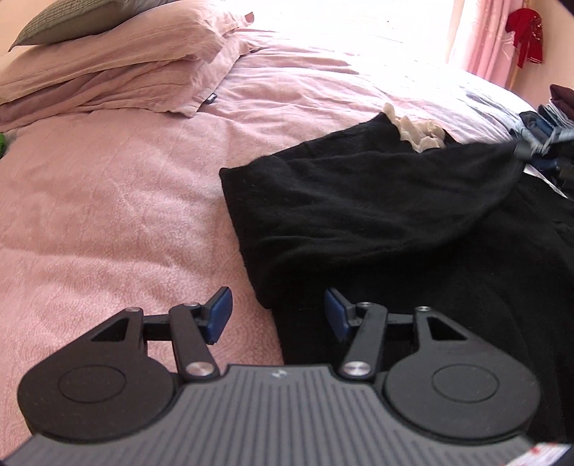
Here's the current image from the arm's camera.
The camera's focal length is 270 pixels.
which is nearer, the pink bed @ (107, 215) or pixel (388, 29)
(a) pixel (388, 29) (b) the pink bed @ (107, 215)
b
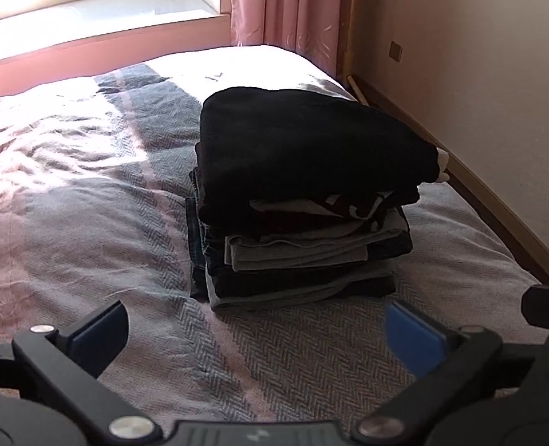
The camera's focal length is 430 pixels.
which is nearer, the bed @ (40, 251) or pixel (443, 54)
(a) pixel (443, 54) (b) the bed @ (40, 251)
b
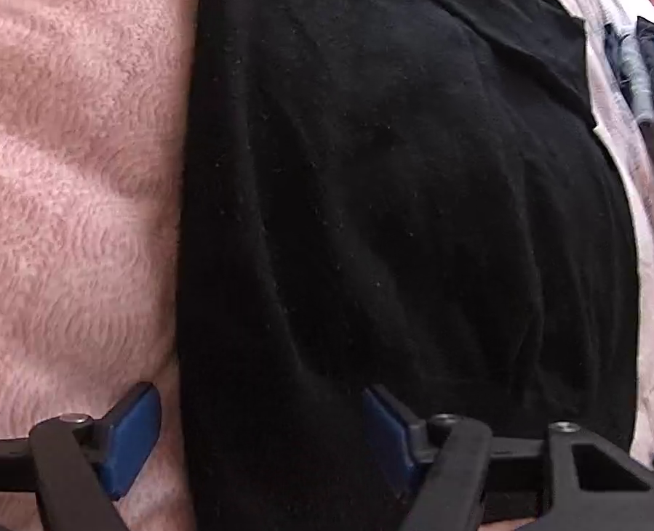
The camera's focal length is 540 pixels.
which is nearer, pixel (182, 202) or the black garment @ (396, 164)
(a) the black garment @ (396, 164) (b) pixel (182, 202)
b
